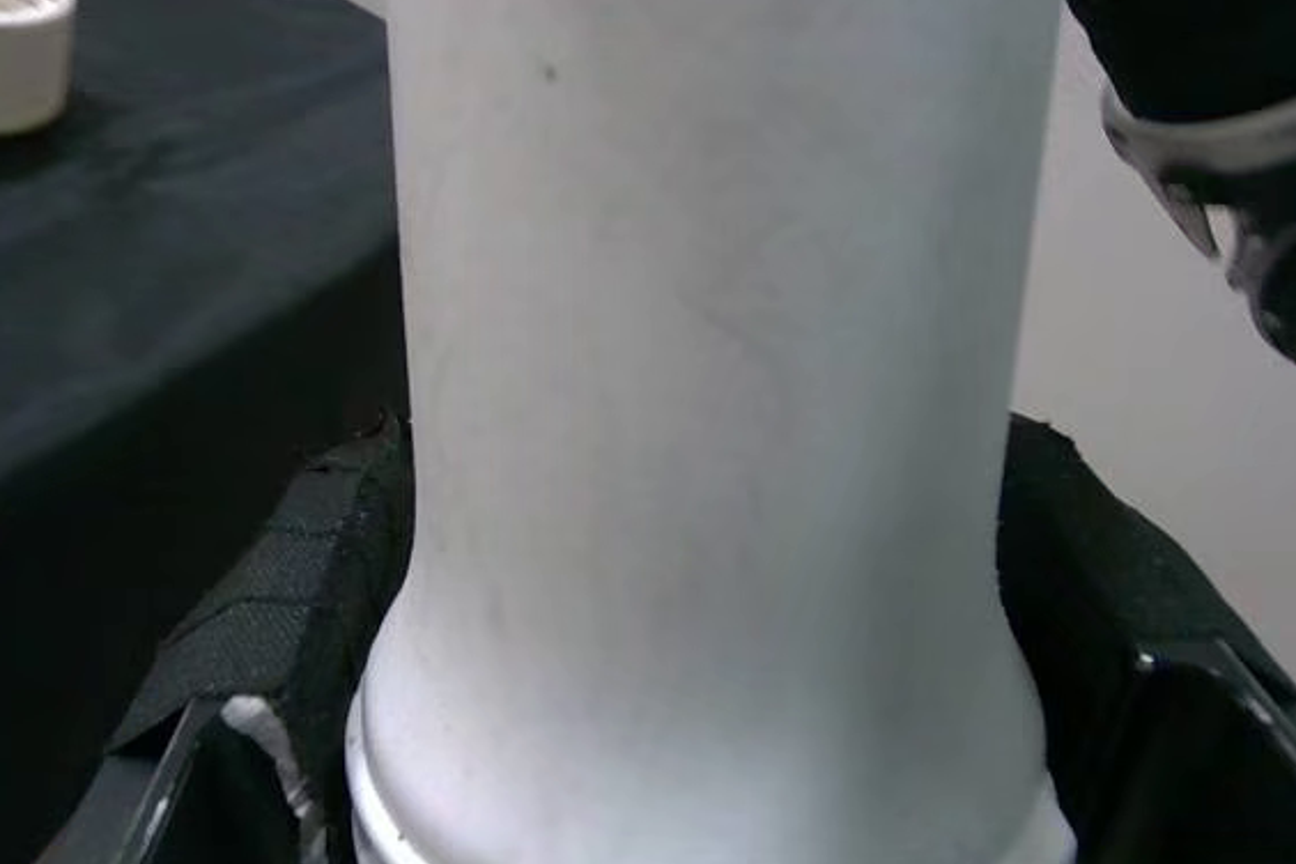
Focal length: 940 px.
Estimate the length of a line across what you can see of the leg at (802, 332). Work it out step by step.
Actual span ≈ 4.0 cm
Edge pixels: (406, 321), (1017, 339)
Apparent span = sqrt((1017 - 406)^2 + (339 - 321)^2) = 611 px
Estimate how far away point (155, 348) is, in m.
0.282
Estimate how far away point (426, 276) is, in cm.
6.0
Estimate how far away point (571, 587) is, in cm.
5.7
